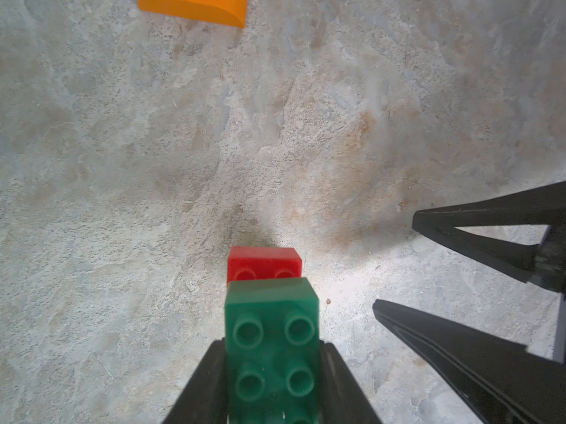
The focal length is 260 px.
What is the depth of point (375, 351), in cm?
20.0
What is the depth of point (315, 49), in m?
0.158
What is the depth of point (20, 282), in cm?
16.9
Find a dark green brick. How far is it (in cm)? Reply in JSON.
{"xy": [272, 308], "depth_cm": 7.7}
